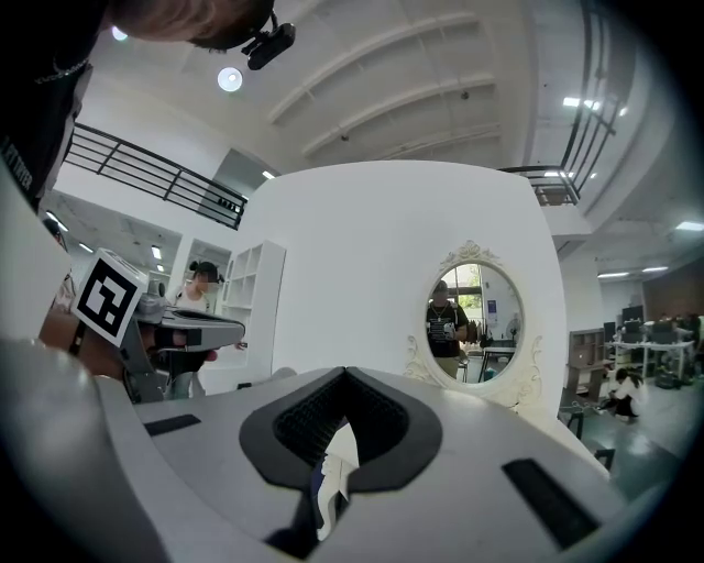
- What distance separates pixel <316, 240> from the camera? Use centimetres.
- 137.3 cm
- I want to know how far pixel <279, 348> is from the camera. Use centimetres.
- 134.0 cm
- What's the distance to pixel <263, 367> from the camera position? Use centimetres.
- 130.5 cm
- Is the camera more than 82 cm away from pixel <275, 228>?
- yes
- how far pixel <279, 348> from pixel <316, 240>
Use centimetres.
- 98.6 cm
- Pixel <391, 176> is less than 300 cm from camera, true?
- yes
